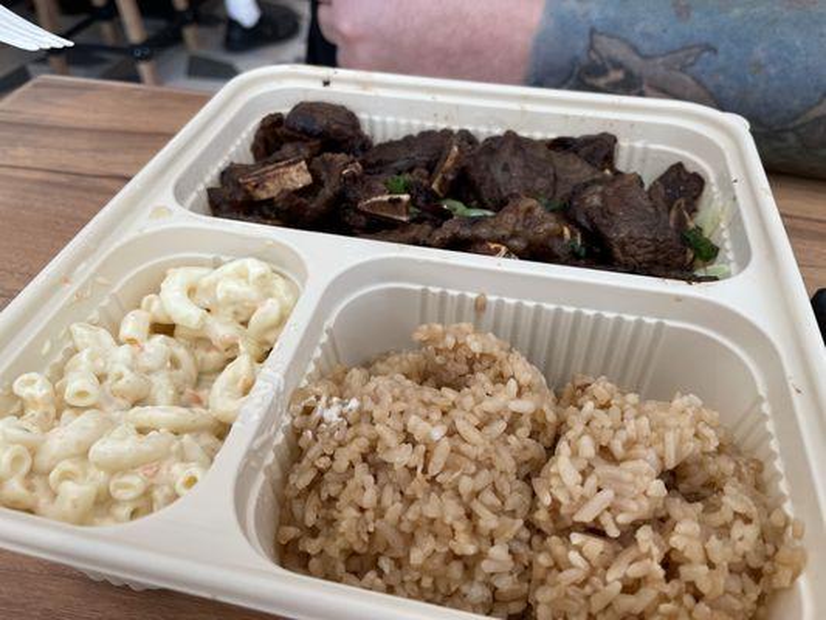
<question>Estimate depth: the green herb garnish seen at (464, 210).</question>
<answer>Seen from the camera, the green herb garnish seen at (464, 210) lies at a depth of 0.314 m.</answer>
